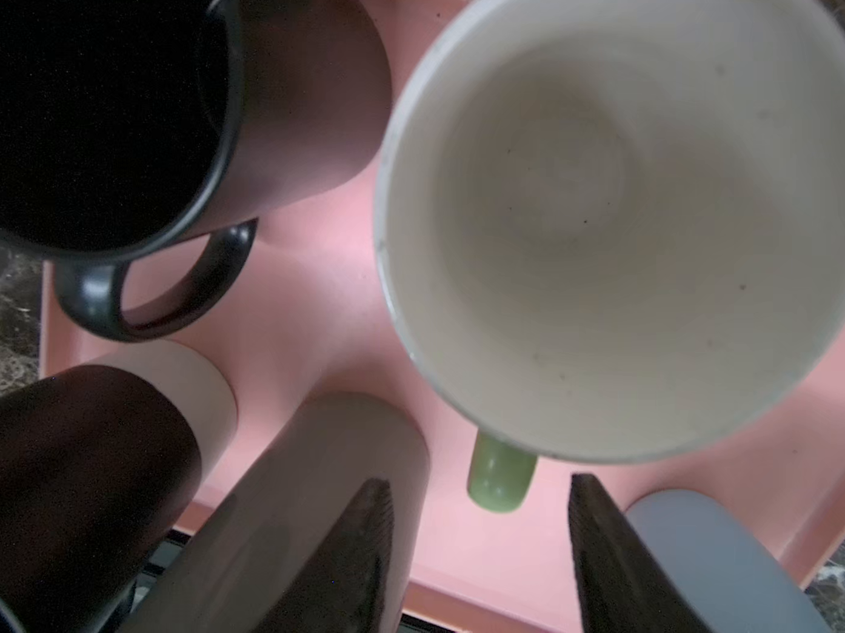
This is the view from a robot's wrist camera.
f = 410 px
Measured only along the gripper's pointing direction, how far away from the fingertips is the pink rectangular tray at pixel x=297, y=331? 10 cm
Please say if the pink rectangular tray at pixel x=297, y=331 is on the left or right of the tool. left
